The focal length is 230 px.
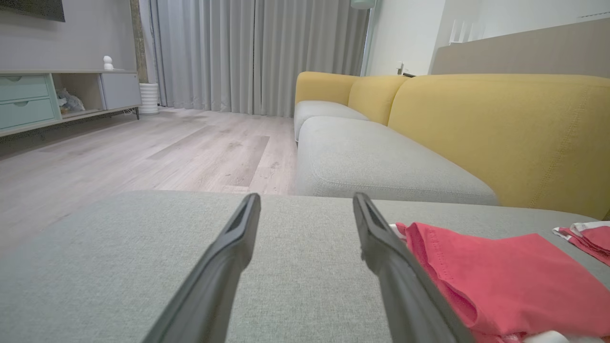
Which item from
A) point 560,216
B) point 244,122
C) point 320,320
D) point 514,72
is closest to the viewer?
point 320,320

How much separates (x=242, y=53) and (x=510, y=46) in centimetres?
310.1

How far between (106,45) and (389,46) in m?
2.999

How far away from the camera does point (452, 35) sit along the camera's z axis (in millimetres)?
1571

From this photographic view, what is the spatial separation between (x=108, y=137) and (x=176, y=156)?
76.2 cm

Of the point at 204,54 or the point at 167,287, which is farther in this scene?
the point at 204,54

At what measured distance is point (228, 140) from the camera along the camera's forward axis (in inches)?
81.77

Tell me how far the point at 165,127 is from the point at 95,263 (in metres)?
2.425

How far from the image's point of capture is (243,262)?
0.083 meters

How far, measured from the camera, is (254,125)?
2782mm

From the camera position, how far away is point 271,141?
2188 millimetres

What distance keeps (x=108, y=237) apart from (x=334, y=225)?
29.0 centimetres

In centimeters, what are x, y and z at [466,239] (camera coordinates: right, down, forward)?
(16.3, 5.9, 23.0)

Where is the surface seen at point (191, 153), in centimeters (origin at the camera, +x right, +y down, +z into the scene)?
(-81.9, -20.5, 167.3)

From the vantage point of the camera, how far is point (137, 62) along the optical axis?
261.2cm

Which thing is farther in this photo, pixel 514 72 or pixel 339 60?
pixel 339 60

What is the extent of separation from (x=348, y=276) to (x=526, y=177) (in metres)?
0.714

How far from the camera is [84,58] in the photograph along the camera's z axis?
2.099 m

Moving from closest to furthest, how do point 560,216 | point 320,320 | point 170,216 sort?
1. point 320,320
2. point 170,216
3. point 560,216

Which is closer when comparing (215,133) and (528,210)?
(528,210)

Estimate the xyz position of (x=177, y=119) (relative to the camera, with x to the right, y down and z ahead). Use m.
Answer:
(-1.463, -0.714, 2.663)

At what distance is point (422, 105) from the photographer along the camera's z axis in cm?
119.9

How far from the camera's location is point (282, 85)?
3.446 metres
